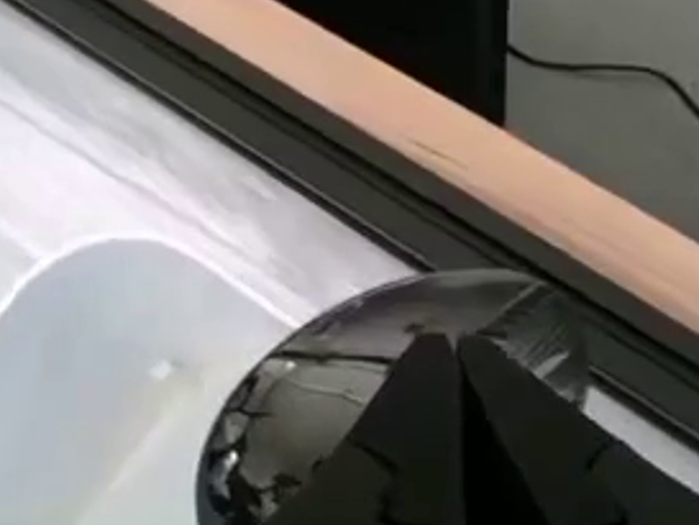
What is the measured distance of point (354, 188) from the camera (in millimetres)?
215

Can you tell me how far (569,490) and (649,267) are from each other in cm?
13.8

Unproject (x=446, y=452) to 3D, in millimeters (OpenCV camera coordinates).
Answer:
(9, 17, 74)

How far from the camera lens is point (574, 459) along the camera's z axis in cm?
7.2

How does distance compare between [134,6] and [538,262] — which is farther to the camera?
[134,6]

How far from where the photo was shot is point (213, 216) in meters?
0.23

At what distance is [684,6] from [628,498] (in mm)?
1027

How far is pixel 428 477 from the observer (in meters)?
0.07

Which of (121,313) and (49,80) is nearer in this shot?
(121,313)

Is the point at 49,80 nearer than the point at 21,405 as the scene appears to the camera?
No

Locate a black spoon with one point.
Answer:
(313, 408)

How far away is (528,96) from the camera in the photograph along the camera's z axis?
96.6 centimetres

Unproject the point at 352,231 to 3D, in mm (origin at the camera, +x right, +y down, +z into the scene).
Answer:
(1, -8, 223)

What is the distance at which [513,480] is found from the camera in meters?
0.07

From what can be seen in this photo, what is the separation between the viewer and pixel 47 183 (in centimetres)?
24.6

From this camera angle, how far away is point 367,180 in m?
0.21

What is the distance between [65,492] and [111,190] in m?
0.08

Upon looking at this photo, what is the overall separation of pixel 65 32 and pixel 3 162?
0.04 m
